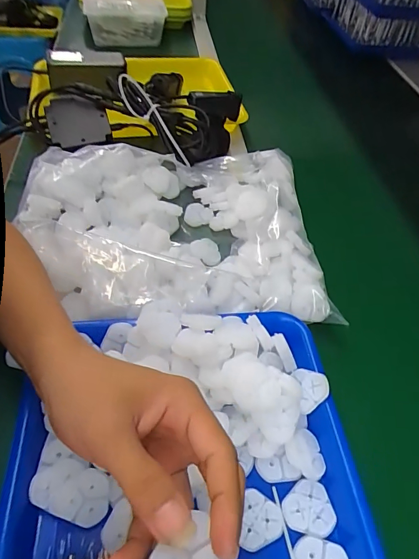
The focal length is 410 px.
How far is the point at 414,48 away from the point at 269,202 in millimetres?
740

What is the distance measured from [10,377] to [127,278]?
0.135 metres

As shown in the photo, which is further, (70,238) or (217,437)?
(70,238)

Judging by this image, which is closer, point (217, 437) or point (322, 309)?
point (217, 437)

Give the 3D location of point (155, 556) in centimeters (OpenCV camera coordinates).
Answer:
(-2.5, 12.8, 18.9)

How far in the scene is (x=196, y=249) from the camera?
1.549 ft

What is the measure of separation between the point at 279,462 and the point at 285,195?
0.321 meters

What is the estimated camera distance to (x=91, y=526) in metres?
0.283

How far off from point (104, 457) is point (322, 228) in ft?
2.233

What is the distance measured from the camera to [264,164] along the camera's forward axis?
533mm

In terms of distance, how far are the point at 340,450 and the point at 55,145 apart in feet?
1.580

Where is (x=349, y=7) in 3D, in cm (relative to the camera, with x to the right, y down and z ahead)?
(32.5, -63.1, 94.3)

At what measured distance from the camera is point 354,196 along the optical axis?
73.1cm

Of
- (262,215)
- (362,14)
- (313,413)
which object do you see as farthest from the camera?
(362,14)

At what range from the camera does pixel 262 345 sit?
0.359 meters

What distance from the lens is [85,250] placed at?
381 mm

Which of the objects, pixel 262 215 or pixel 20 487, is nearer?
pixel 20 487

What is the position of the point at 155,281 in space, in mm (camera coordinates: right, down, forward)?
(-51, 2, 388)

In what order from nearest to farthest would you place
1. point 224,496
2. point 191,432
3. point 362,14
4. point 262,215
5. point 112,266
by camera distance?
point 224,496 < point 191,432 < point 112,266 < point 262,215 < point 362,14

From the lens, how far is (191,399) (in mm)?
222

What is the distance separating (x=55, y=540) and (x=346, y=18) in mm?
1135

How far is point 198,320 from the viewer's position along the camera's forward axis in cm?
35.8

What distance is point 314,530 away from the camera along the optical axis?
28.9 centimetres
